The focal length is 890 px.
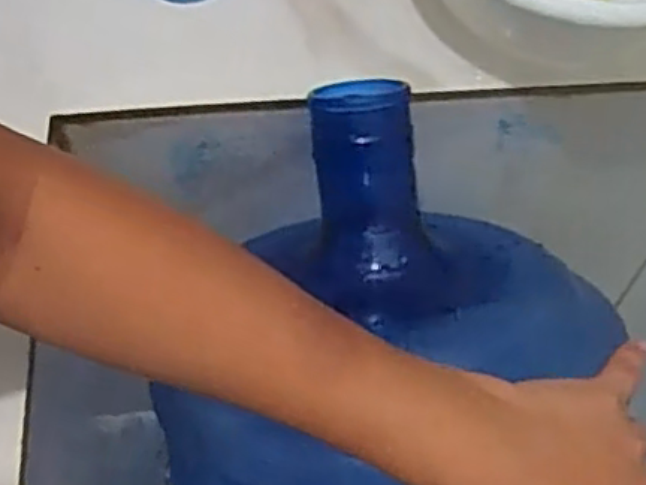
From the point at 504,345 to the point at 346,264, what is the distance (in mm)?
87

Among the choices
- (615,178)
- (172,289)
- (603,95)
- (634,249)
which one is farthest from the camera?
(634,249)

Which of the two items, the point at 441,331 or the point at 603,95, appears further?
the point at 603,95

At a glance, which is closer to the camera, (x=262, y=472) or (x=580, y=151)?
(x=262, y=472)

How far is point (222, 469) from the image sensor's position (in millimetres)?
437

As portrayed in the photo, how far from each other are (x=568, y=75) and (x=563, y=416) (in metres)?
0.214

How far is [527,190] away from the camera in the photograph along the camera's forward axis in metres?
0.595

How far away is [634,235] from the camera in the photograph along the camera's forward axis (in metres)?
0.641

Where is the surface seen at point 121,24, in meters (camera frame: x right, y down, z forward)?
(-0.127, -0.137, 0.545)

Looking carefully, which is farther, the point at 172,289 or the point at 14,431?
the point at 14,431

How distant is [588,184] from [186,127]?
0.265 meters

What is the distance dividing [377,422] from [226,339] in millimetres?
65

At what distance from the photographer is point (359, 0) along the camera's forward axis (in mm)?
546

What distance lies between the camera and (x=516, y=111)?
535 mm

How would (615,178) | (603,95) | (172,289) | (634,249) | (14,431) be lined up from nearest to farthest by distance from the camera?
(172,289)
(14,431)
(603,95)
(615,178)
(634,249)

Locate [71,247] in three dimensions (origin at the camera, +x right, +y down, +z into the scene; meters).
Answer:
(-0.093, 0.002, 0.323)

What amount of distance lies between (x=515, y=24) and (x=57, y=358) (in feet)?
1.694

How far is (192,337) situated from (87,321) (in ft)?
0.134

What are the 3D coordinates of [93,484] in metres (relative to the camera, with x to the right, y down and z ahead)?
(-0.200, 0.209, 0.775)

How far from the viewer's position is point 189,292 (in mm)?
333

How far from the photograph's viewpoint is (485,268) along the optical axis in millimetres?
482

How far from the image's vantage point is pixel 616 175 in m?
0.591

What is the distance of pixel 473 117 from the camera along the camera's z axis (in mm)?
535
